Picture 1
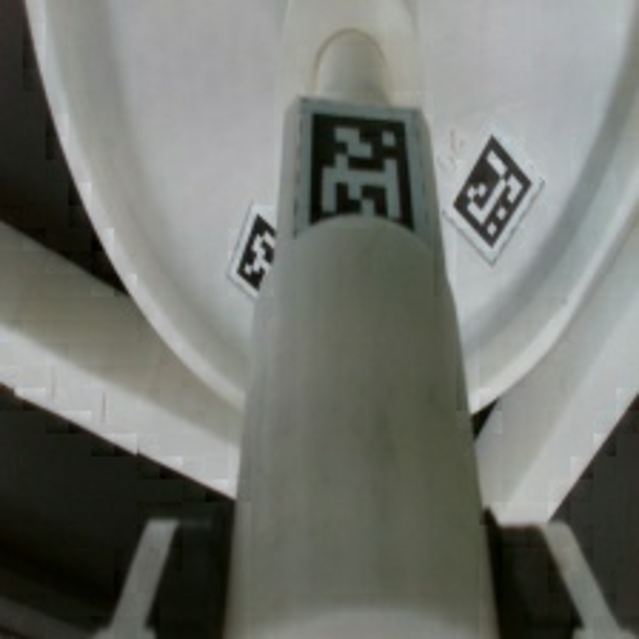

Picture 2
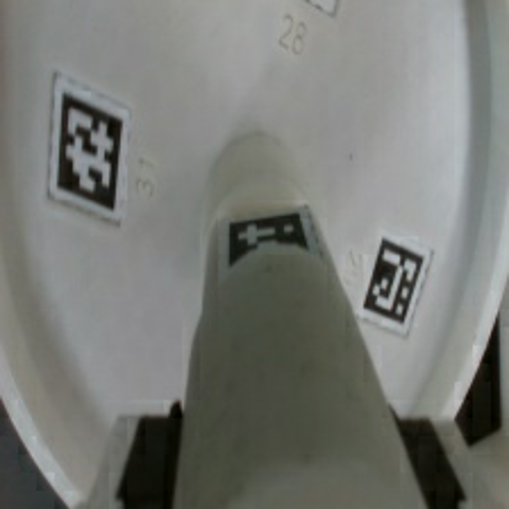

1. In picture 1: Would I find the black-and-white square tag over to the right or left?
right
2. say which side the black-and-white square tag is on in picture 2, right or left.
left
